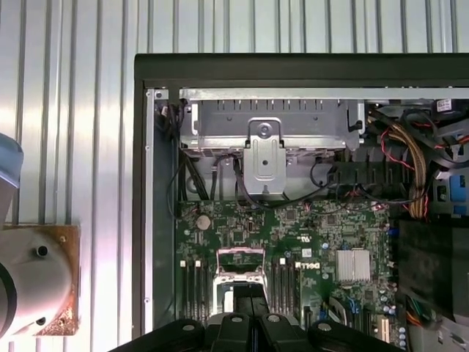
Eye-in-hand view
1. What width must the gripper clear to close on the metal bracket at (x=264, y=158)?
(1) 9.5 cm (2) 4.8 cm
2
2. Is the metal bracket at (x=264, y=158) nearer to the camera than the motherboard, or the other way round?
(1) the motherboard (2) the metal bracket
2
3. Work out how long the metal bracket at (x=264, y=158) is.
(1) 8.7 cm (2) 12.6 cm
1
